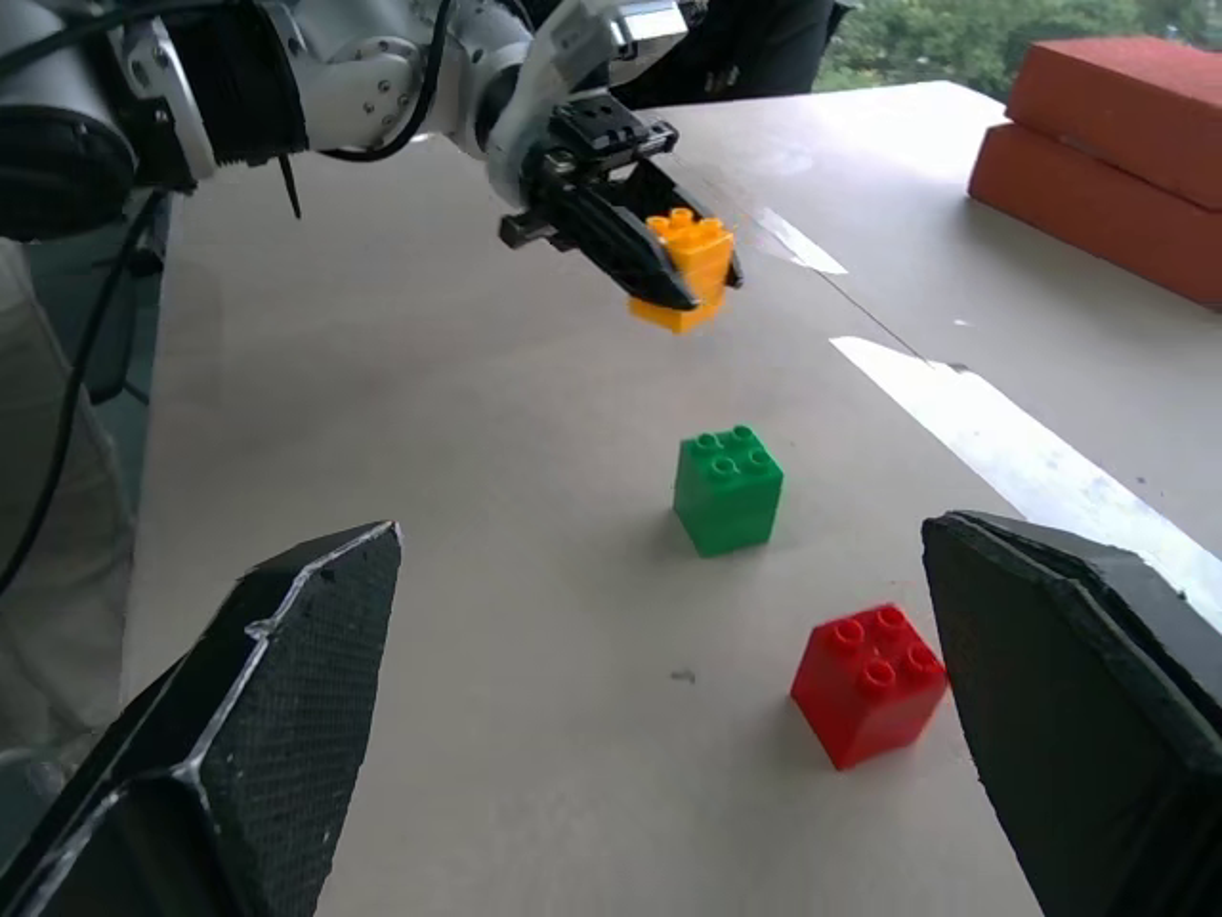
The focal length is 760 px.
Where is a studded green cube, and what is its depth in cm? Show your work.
Pixel: (728, 482)
Edge pixels: (728, 430), (728, 551)
Size in pixels = 551 − 430 = 121 px
Physical size ≈ 4.7 cm
Depth = focal length × physical size ÷ size in pixels = 760 × 4.7 ÷ 121 = 29.5 cm
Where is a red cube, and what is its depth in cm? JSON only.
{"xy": [867, 692], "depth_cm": 21.2}
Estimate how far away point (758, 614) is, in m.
0.28
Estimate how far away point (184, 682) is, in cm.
6.3
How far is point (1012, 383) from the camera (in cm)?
39.5
